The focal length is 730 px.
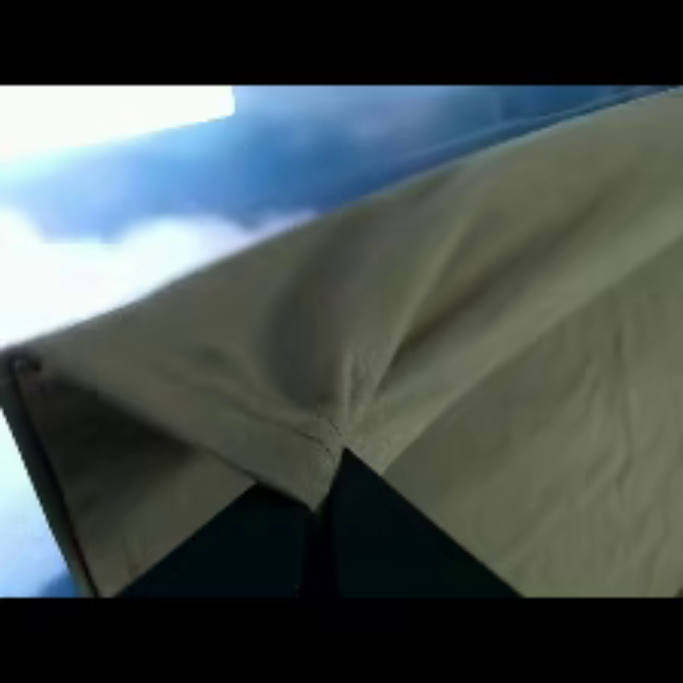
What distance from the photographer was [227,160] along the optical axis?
0.264m

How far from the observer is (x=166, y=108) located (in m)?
0.249

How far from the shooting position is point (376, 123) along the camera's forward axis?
0.305m

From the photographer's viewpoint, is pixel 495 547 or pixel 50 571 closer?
pixel 50 571

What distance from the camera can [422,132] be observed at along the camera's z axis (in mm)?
319

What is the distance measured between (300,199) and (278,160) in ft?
0.057

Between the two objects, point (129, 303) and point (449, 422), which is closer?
point (129, 303)

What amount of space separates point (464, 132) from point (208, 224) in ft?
0.460

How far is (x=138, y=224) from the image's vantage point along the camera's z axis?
0.246 meters

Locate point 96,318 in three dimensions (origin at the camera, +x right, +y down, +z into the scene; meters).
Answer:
(-0.073, -0.011, 0.240)

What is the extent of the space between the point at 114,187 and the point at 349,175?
0.100 meters

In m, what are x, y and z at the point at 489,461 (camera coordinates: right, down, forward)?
(0.087, 0.056, 0.375)

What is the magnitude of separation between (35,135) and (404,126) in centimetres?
15.5

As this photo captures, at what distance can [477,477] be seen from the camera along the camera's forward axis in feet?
1.219

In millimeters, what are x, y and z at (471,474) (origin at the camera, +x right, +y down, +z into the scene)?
(77, 61, 369)

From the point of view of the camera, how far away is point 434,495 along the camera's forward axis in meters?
0.358

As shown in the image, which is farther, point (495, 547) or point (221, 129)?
point (495, 547)

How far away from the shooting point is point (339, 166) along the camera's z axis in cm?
29.5

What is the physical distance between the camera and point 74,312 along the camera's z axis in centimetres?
23.5

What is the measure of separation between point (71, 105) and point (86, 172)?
2.1 cm

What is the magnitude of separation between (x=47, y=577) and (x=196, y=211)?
0.439 ft
